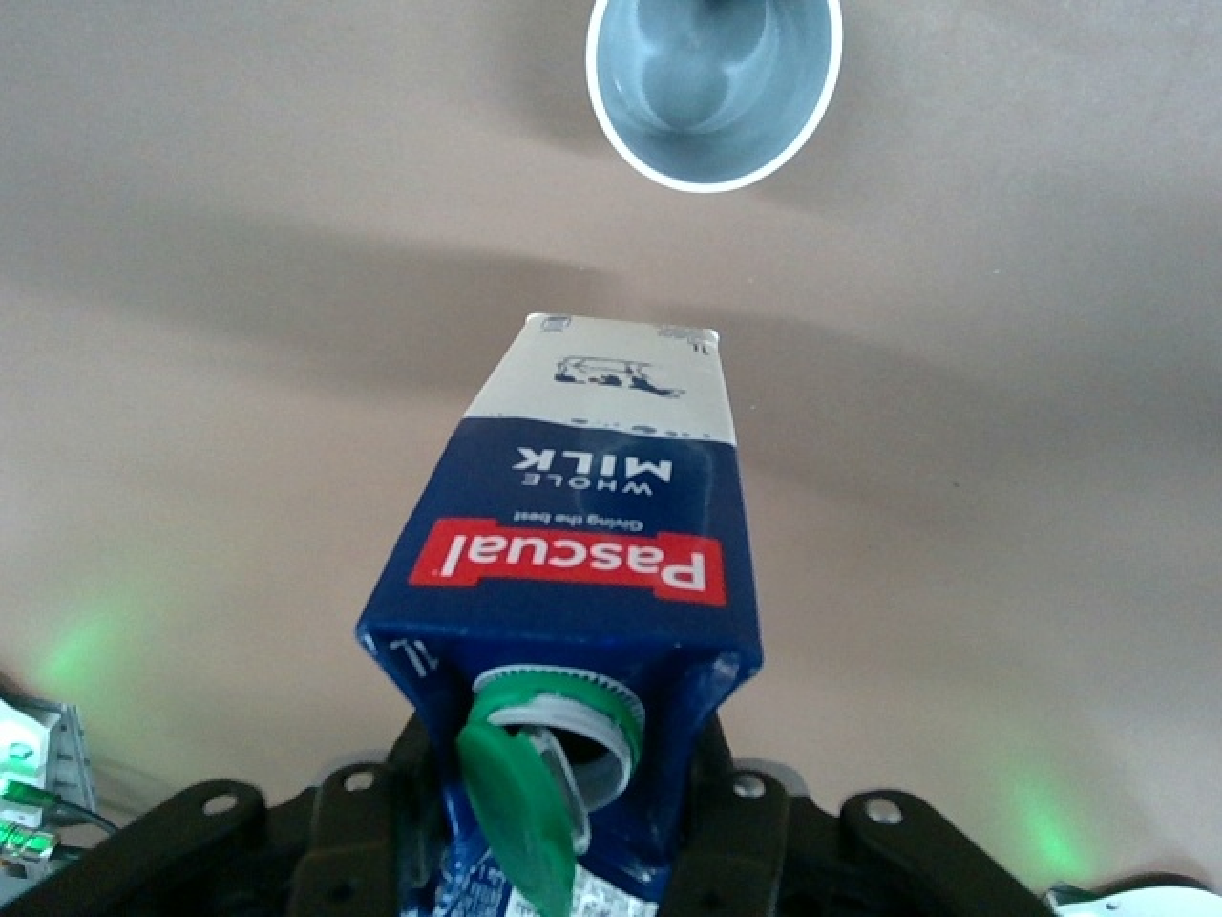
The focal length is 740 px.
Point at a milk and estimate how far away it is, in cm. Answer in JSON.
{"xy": [583, 537], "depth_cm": 14.3}
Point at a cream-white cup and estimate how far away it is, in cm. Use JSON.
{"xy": [713, 77], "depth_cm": 32.1}
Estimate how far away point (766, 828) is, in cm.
10.5
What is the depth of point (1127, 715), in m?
0.537
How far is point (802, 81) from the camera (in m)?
0.265
